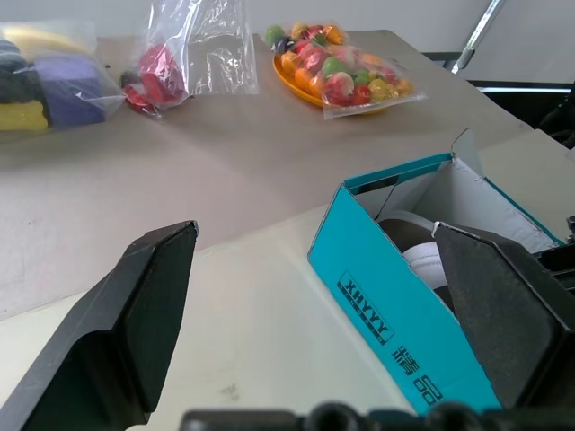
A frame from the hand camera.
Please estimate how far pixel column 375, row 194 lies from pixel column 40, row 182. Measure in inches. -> 10.9 in
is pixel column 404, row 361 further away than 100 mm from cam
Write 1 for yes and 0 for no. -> 1
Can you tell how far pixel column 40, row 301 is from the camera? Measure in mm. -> 231 mm
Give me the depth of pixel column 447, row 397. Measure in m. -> 0.209 m
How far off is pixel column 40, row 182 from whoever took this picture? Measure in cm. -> 29.6 cm
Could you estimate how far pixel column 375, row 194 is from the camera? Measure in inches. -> 10.8 in
